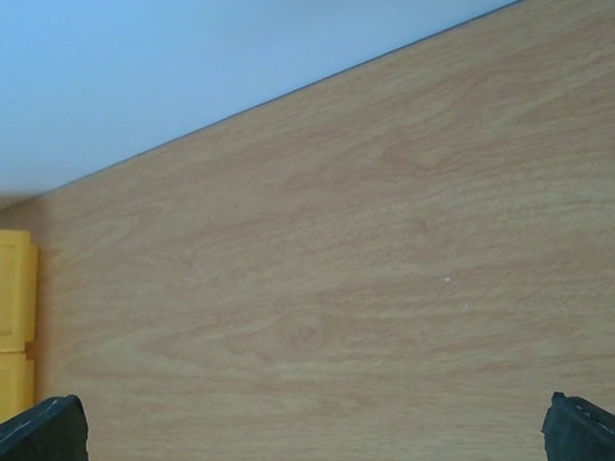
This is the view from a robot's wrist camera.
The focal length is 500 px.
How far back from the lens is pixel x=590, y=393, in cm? 24.9 cm
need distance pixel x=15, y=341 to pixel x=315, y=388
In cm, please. 32.0 cm
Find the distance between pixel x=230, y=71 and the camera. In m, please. 0.340 m
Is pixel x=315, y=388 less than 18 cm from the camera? nope
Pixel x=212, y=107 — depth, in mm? 387 mm
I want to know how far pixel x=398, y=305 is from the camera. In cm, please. 30.9 cm
